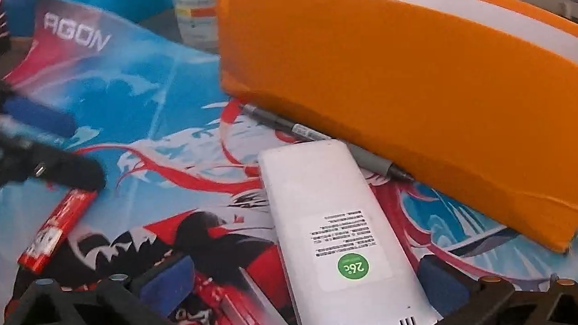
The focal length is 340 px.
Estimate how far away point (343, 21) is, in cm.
17.6
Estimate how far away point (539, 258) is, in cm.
15.7
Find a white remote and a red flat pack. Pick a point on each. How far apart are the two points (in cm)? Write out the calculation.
White remote: pixel (340, 239), depth ≈ 14.8 cm
Red flat pack: pixel (58, 230), depth ≈ 15.6 cm
Difference across the image ≈ 15.4 cm
Depth difference = 15.6 - 14.8 = 0.8 cm
Total distance = sqrt(difference across the image^2 + depth difference^2) = sqrt(15.4^2 + 0.8^2) = 15.4 cm
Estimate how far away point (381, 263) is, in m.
0.136
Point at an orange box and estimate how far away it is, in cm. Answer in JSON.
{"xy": [409, 65], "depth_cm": 16.5}
